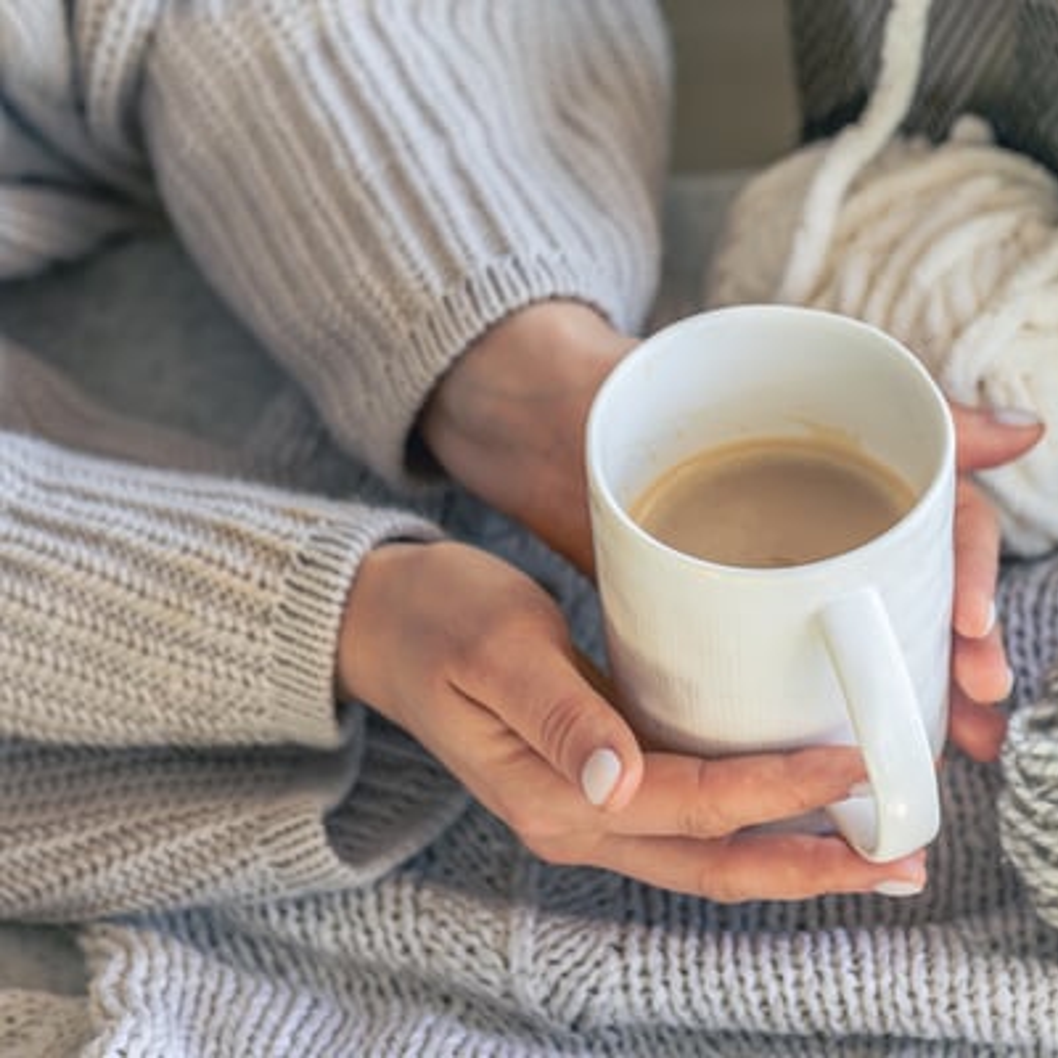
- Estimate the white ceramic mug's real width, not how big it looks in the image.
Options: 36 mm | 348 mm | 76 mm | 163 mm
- 76 mm
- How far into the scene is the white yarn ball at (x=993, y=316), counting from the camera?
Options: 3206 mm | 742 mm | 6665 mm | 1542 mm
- 742 mm
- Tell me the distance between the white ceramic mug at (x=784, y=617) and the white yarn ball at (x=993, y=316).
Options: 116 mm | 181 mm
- 181 mm
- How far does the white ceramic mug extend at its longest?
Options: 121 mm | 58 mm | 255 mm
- 121 mm
